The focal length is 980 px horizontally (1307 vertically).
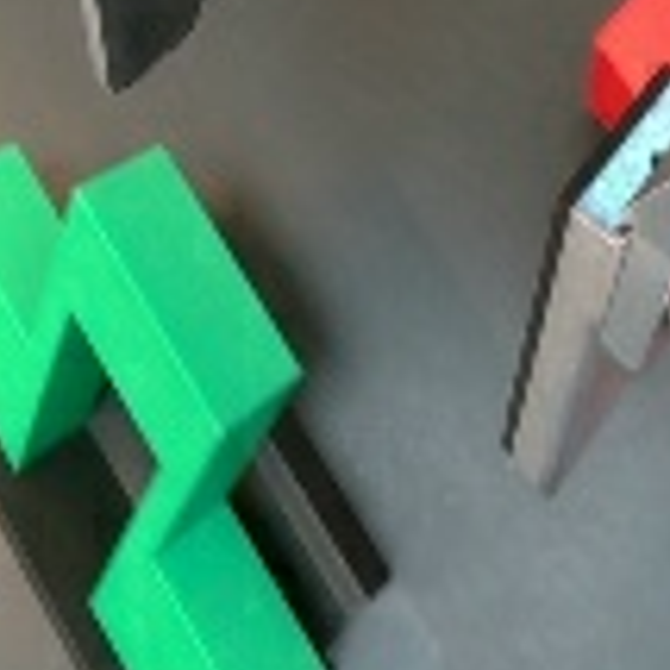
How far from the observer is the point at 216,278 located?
0.831 ft

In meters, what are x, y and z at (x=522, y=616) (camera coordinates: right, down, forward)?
(0.059, 0.067, 0.309)

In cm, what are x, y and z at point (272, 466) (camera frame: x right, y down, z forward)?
(-1.8, 2.8, 27.7)

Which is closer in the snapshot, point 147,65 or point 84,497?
point 147,65

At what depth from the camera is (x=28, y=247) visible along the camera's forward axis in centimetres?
29.8

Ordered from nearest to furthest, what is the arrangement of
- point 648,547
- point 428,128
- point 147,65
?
point 147,65
point 648,547
point 428,128

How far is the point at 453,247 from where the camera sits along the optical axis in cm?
31.9

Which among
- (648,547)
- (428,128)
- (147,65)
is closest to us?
(147,65)

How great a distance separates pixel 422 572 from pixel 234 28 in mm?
152

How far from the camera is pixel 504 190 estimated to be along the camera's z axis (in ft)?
1.039

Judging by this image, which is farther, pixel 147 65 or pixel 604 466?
pixel 604 466

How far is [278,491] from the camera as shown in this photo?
0.277 meters

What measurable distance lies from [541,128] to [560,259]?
0.205 metres

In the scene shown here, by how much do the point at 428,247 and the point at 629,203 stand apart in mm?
210

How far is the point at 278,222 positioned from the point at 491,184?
0.231 ft

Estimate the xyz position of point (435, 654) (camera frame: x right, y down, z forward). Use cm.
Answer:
(3.2, 7.8, 31.4)

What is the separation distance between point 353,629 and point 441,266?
93mm

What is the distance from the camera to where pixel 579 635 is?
12.02 inches

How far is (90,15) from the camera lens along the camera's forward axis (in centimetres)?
15.3

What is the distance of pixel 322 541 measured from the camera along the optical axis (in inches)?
10.75

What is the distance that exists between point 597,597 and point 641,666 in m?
0.020

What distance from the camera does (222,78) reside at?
0.337 meters

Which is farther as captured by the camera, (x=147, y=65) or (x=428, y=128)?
(x=428, y=128)
